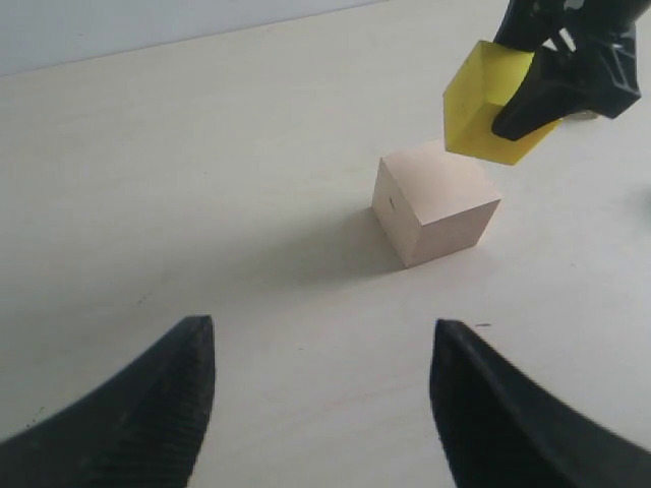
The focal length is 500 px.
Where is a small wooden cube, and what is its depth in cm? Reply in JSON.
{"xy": [434, 198], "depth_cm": 42.6}
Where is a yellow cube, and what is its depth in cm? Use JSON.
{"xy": [491, 73], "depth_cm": 32.7}
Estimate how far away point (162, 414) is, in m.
0.085
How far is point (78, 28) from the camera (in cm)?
60.0
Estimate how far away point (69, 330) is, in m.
0.433
